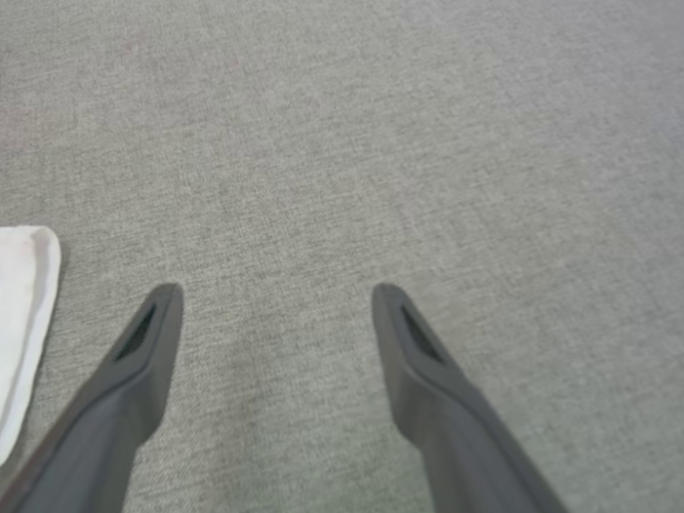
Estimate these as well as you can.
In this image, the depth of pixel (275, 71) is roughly 8 in.
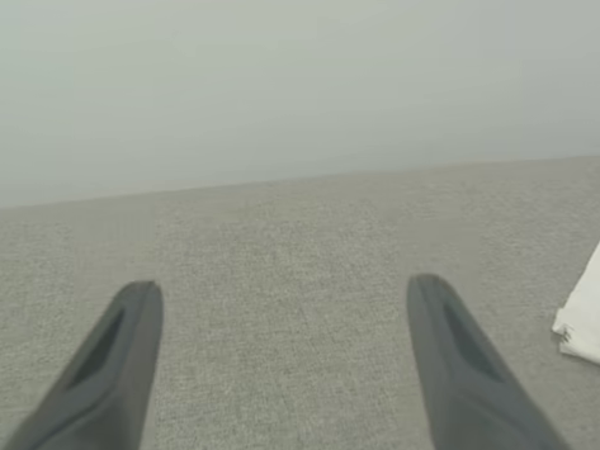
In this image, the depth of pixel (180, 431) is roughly 9 in.
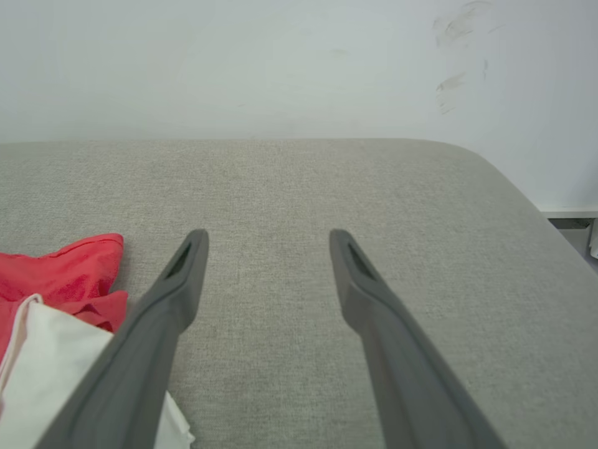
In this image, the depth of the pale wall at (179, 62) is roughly 19 in.
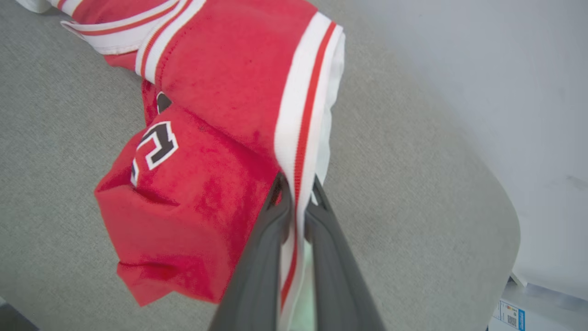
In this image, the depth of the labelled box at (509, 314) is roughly 27 in.
